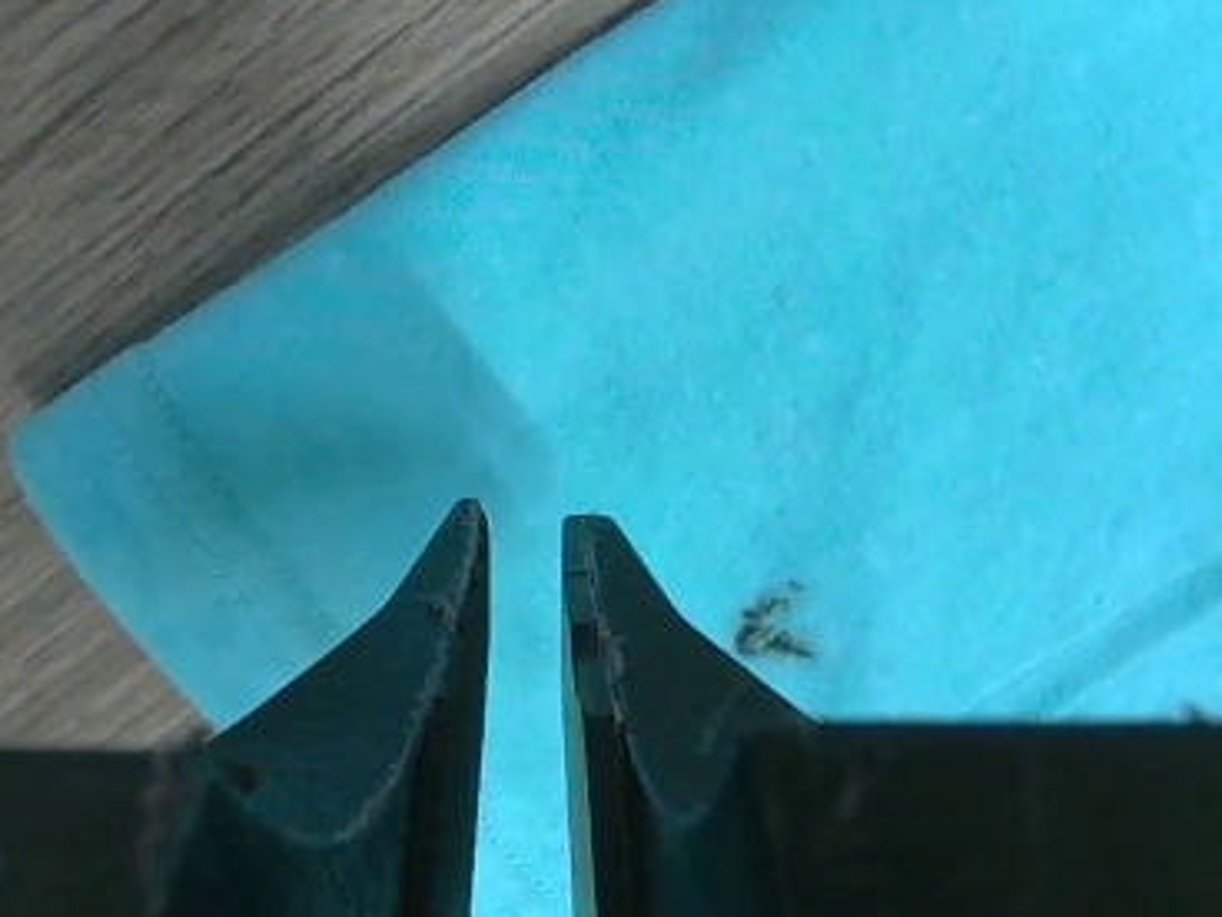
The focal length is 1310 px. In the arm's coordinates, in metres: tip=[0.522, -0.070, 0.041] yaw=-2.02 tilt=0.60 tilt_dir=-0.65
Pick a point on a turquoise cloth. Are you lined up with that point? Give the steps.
Turquoise cloth: pixel (1077, 264)
Where the gripper would land, going straight down: (514, 479)
Offset right in the picture ≈ 0.075 m
Offset up in the picture ≈ 0.025 m
Picture right, in the arm's axes = (cos(yaw), sin(yaw)) = (cos(-2.02), sin(-2.02)) = (-0.434, -0.901)
Picture up, in the arm's axes = (-sin(yaw), cos(yaw)) = (0.901, -0.434)
Move = offset right * picture right + offset up * picture up = 0.075 * (-0.434, -0.901) + 0.025 * (0.901, -0.434) = (-0.010, -0.078) m
New position = tip + move = (0.522, -0.070) + (-0.010, -0.078) = (0.512, -0.148) m
Distance to move = sqrt((-0.010)^2 + (-0.078)^2) = 0.079 m
Lined up (within 0.02 m)? 0.079 >= 0.02, so no
